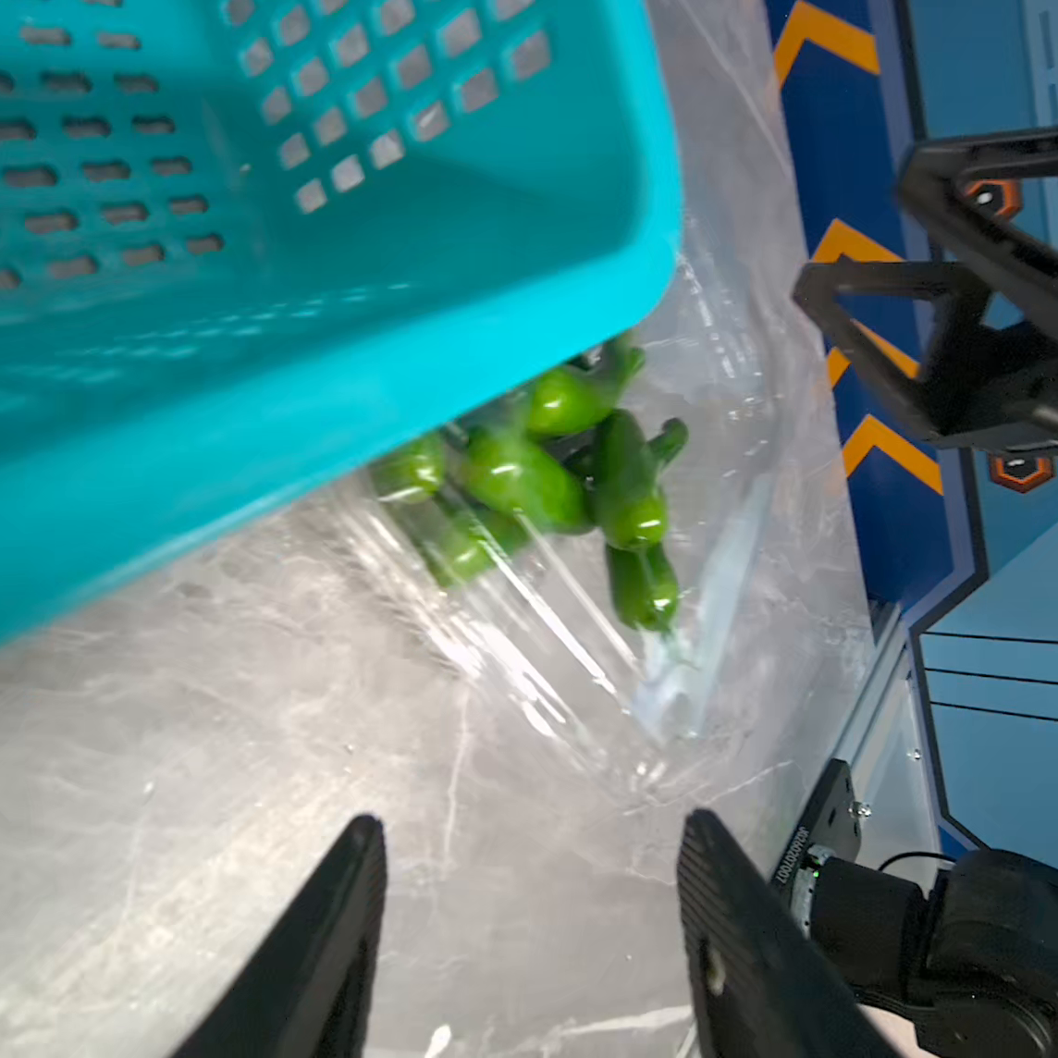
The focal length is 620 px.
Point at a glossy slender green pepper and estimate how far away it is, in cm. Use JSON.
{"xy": [511, 473], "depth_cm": 17.3}
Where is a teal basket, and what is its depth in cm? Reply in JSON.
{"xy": [122, 227], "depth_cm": 14.7}
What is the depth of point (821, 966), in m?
0.066
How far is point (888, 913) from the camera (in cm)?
34.8
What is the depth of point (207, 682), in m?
0.154
